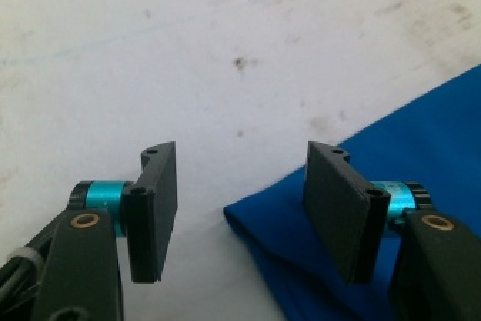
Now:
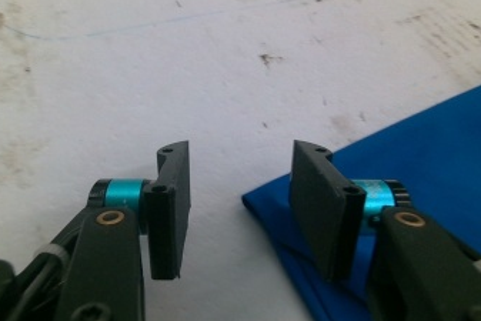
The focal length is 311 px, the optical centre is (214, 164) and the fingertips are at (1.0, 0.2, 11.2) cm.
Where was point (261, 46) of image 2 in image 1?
[235, 50]
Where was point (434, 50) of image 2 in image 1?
[416, 39]
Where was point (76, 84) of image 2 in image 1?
[44, 108]
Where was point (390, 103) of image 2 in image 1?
[371, 99]
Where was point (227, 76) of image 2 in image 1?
[200, 86]
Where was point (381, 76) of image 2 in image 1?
[361, 71]
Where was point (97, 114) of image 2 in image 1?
[67, 138]
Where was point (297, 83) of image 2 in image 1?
[273, 86]
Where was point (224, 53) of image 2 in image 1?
[196, 61]
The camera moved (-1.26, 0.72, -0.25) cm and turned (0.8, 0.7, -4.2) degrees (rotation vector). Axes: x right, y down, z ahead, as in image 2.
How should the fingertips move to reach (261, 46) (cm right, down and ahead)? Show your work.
Same point in image 1: (235, 50)
Lens distortion: small
Without the rotation = (235, 50) rotated by (-0.8, -0.7, 4.2) degrees = (239, 57)
Parallax in x = 239 − 261 = -22 px
Pixels from centre = 239 − 214 = 25 px
Depth = (focal length × move right − pixels from centre × move ahead) / parallax = (311 × (-1.26) − 25 × (-0.25)) / (-22) = (-391.86 − (-6.25)) / (-22) = -385.61 / (-22) = 17.5 cm
Right of the camera = (x − centre x) × depth / focal length = (261 − 214) × 17.5 / 311 = 2.6 cm
Down from the camera = (y − centre y) × depth / focal length = (46 − 164) × 17.5 / 311 = -6.6 cm
From the fingertips = (right, down, depth) − fingertips = (2.6, -6.6, 17.5) − (1.0, 0.2, 11.2) = (1.6, -6.8, 6.3) cm
Would closing now pinch that exact spot? no
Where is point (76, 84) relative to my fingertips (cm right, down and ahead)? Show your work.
Same point in image 1: (44, 108)
Lens distortion: small
Without the rotation = (44, 108) rotated by (-0.8, -0.7, 4.2) degrees = (44, 100)
Parallax in x = 44 − 76 = -32 px
Pixels from centre = 44 − 214 = -170 px
Depth = (focal length × move right − pixels from centre × move ahead) / parallax = (311 × (-1.26) − (-170) × (-0.25)) / (-32) = (-391.86 − 42.5) / (-32) = -434.36 / (-32) = 13.6 cm
Right of the camera = (x − centre x) × depth / focal length = (76 − 214) × 13.6 / 311 = -6.0 cm
Down from the camera = (y − centre y) × depth / focal length = (84 − 164) × 13.6 / 311 = -3.5 cm
From the fingertips = (right, down, depth) − fingertips = (-6.0, -3.5, 13.6) − (1.0, 0.2, 11.2) = (-7.0, -3.7, 2.4) cm
Would closing now pinch that exact spot? no
